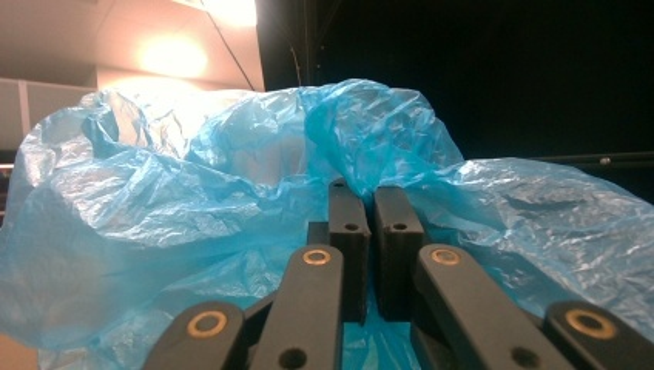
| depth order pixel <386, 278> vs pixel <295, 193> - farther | pixel <295, 193> |
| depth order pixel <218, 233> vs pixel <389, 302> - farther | pixel <218, 233> |
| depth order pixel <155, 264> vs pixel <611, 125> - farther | pixel <611, 125> |
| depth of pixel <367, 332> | 93 millimetres |
